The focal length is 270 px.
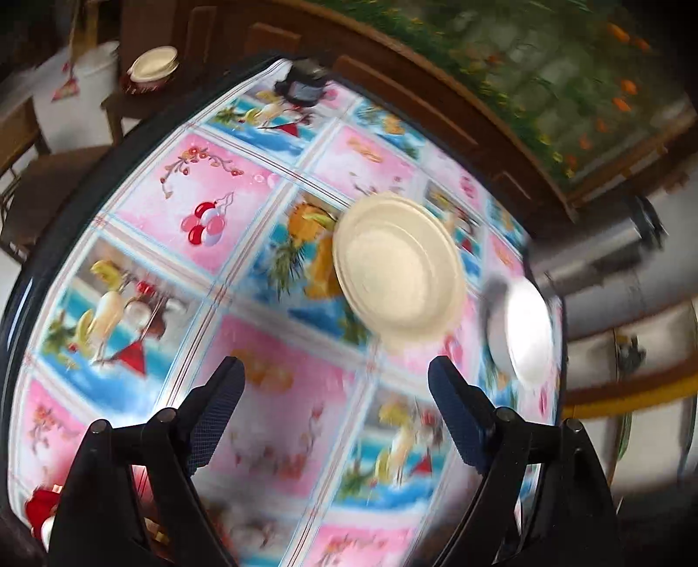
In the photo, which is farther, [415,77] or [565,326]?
[415,77]

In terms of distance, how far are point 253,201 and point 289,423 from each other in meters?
0.20

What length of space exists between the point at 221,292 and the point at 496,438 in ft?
0.67

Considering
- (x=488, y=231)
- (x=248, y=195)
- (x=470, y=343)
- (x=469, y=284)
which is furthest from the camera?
(x=488, y=231)

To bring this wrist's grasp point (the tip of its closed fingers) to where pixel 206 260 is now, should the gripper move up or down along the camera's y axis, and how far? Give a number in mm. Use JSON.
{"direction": "up", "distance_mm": 56}

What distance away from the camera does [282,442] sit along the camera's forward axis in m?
0.18

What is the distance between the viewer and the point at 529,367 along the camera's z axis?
30.3cm

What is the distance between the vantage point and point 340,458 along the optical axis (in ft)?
0.65

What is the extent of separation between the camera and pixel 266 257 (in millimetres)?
227

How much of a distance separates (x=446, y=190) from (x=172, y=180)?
1.218 feet

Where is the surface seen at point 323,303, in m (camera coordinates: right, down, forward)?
(-0.010, 0.015, 0.236)

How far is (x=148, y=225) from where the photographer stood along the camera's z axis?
0.19m

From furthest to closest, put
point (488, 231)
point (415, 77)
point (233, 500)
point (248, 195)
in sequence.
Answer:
point (415, 77) → point (488, 231) → point (248, 195) → point (233, 500)

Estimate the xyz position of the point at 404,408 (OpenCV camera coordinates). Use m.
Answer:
(0.067, 0.119, 0.235)

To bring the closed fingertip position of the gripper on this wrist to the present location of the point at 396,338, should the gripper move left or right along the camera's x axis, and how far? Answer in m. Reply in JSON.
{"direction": "right", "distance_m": 0.048}

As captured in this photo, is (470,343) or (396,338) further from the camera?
(470,343)

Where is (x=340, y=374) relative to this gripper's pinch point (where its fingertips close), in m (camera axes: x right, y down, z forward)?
(0.004, 0.040, 0.091)

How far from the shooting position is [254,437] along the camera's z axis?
17.7 centimetres

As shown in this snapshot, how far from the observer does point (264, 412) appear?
0.19 m

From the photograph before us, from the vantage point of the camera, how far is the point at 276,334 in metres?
0.21

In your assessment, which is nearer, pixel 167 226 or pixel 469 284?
pixel 167 226

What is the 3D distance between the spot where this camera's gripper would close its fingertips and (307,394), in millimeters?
95

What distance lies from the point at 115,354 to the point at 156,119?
0.848 ft

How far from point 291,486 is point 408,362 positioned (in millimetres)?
161

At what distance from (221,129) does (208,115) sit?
0.114ft

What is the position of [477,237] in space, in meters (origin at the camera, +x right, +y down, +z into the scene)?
(0.218, -0.074, 0.370)

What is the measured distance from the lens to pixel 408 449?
223 millimetres
